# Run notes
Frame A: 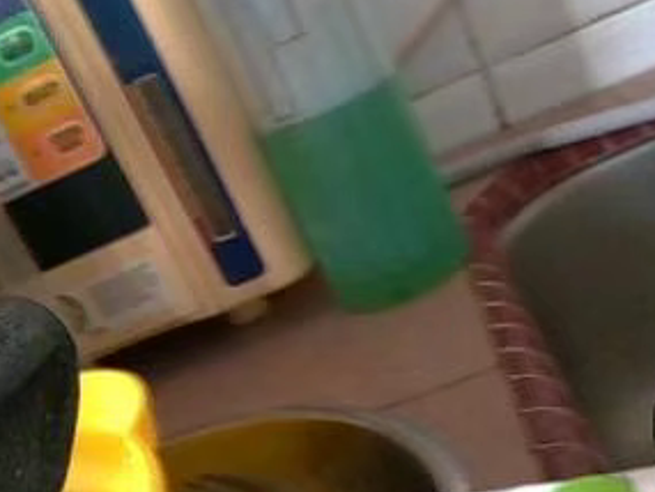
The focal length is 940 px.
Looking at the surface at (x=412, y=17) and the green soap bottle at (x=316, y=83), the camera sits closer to the green soap bottle at (x=316, y=83).
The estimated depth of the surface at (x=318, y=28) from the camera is 33.4 centimetres.
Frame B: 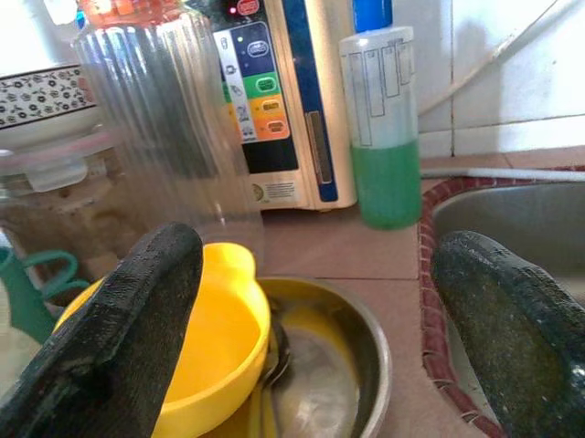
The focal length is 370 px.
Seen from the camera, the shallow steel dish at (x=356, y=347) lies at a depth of 20.8 centimetres.
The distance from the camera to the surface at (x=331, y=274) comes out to 30.5 centimetres.
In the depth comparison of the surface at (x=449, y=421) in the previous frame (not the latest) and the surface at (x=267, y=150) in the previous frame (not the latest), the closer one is the surface at (x=449, y=421) in the previous frame (not the latest).
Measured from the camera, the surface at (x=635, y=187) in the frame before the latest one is 44.4 centimetres away.
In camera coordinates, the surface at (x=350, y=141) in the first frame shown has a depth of 34.4 centimetres.
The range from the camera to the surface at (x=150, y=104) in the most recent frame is 24.9 centimetres.
